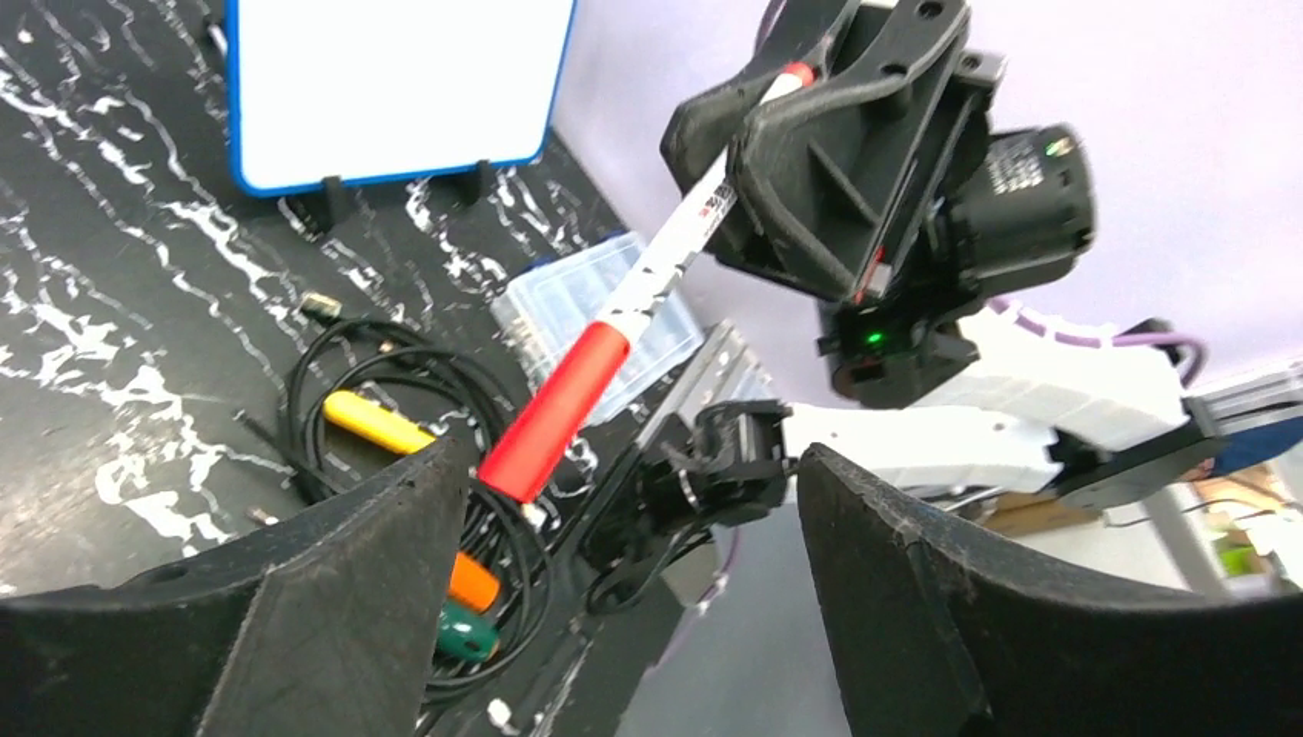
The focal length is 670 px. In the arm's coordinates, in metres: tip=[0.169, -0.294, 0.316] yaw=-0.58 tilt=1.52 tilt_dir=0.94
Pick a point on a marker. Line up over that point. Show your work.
Marker: pixel (527, 453)
Where the gripper would land: (195, 659)
Error right in the picture ~ -0.029 m, after correcting for the viewing angle (in raw pixels, the point is right of the landing spot)
Error up in the picture ~ -0.013 m, after correcting for the viewing angle (in raw pixels, the point is above the landing spot)
Picture right, in the arm's axes = (cos(yaw), sin(yaw)) = (cos(-0.58), sin(-0.58)) = (0.836, -0.548)
Picture up, in the arm's axes = (-sin(yaw), cos(yaw)) = (0.548, 0.836)
Move = error right * picture right + error up * picture up = -0.029 * (0.836, -0.548) + (-0.013) * (0.548, 0.836) = (-0.031, 0.005) m
Goal = tip + move = (0.169, -0.294) + (-0.031, 0.005) = (0.138, -0.289) m
Distance to move = sqrt((-0.031)**2 + 0.005**2) = 0.031 m
Lined up to begin with (within 0.02 m)? 0.031 >= 0.02, so no
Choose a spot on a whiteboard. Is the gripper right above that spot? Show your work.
Whiteboard: pixel (391, 88)
Where the gripper would land: (195, 659)
Error right in the picture ~ -0.031 m, after correcting for the viewing angle (in raw pixels, the point is right of the landing spot)
Error up in the picture ~ 0.352 m
Picture right, in the arm's axes = (cos(yaw), sin(yaw)) = (cos(-0.58), sin(-0.58)) = (0.836, -0.548)
Picture up, in the arm's axes = (-sin(yaw), cos(yaw)) = (0.548, 0.836)
Move = error right * picture right + error up * picture up = -0.031 * (0.836, -0.548) + 0.352 * (0.548, 0.836) = (0.167, 0.311) m
Goal = tip + move = (0.169, -0.294) + (0.167, 0.311) = (0.336, 0.017) m
Distance to move = sqrt(0.167**2 + 0.311**2) = 0.353 m
Lined up (within 0.02 m)? 0.353 >= 0.02, so no
